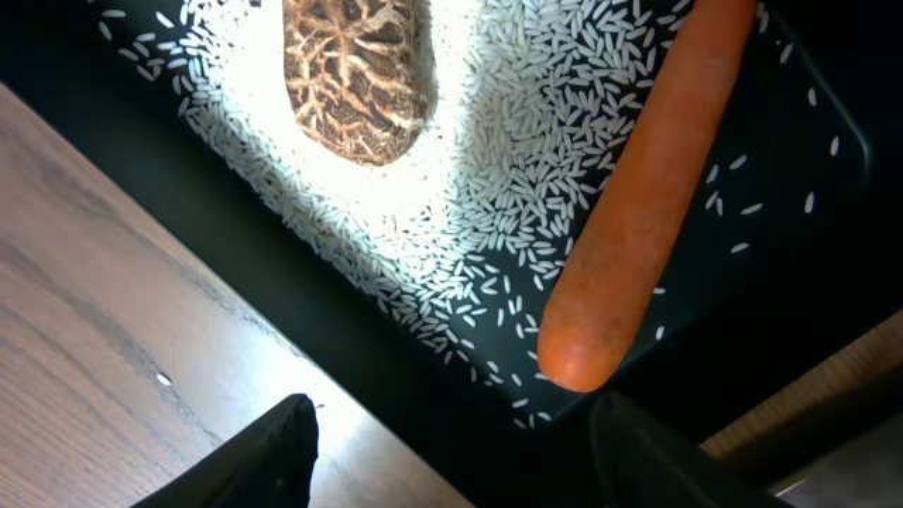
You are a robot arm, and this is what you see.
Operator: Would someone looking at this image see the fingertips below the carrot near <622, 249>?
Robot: yes
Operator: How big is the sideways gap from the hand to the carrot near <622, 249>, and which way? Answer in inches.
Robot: right by 2.1 in
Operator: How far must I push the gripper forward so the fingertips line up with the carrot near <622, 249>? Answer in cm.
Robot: 5.7 cm
